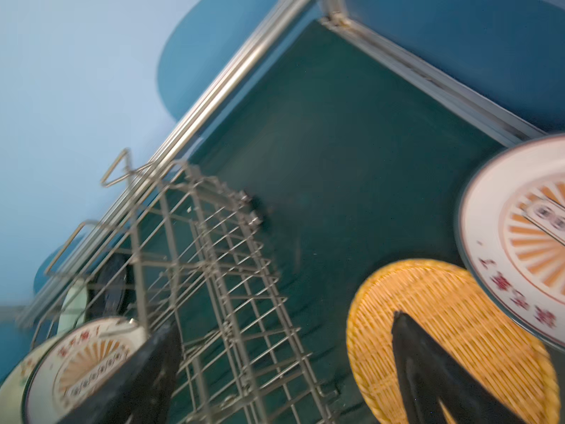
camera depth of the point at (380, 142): 358 mm.
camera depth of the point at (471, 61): 317 mm.
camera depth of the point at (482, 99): 331 mm.
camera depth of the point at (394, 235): 320 mm.
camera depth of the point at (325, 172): 394 mm.
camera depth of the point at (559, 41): 220 mm.
